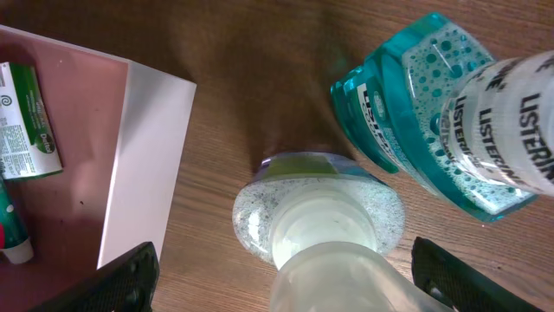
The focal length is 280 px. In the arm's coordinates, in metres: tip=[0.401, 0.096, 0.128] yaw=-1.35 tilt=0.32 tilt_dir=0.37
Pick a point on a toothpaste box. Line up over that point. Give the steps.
Toothpaste box: at (29, 159)
Going straight down, the gripper lands at: (283, 179)
Error right in the image ≈ -0.193 m
Error up in the image ≈ 0.017 m
Image right, in the arm's axes = (cos(yaw), sin(yaw)) = (cos(-1.35), sin(-1.35)) = (0.219, -0.976)
Image up, in the arm's axes = (-sin(yaw), cos(yaw)) = (0.976, 0.219)
Move = error right × image right + error up × image up = -0.193 × (0.219, -0.976) + 0.017 × (0.976, 0.219) = (-0.026, 0.192) m
New position = tip + move = (0.401, 0.096) + (-0.026, 0.192) = (0.375, 0.288) m
Distance to move = √((-0.026)² + 0.192²) = 0.194 m
Lined up before moving (within 0.02 m)? 0.194 ≥ 0.02, so no
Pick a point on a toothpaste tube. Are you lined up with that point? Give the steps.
Toothpaste tube: at (16, 247)
Going straight down, the gripper lands at: (283, 179)
Error right in the image ≈ -0.222 m
Error up in the image ≈ -0.059 m
Image right, in the arm's axes = (cos(yaw), sin(yaw)) = (cos(-1.35), sin(-1.35)) = (0.219, -0.976)
Image up, in the arm's axes = (-sin(yaw), cos(yaw)) = (0.976, 0.219)
Move = error right × image right + error up × image up = -0.222 × (0.219, -0.976) + (-0.059) × (0.976, 0.219) = (-0.106, 0.204) m
New position = tip + move = (0.401, 0.096) + (-0.106, 0.204) = (0.295, 0.300) m
Distance to move = √((-0.106)² + 0.204²) = 0.230 m
Lined up (within 0.02 m)? 0.230 ≥ 0.02, so no
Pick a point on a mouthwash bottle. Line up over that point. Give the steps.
Mouthwash bottle: at (497, 117)
Going straight down, the gripper lands at: (283, 179)
Error right in the image ≈ 0.048 m
Error up in the image ≈ 0.047 m
Image right, in the arm's axes = (cos(yaw), sin(yaw)) = (cos(-1.35), sin(-1.35)) = (0.219, -0.976)
Image up, in the arm's axes = (-sin(yaw), cos(yaw)) = (0.976, 0.219)
Move = error right × image right + error up × image up = 0.048 × (0.219, -0.976) + 0.047 × (0.976, 0.219) = (0.056, -0.037) m
New position = tip + move = (0.401, 0.096) + (0.056, -0.037) = (0.457, 0.059) m
Distance to move = √(0.056² + (-0.037)²) = 0.067 m
Lined up before moving (within 0.02 m)? 0.067 ≥ 0.02, so no
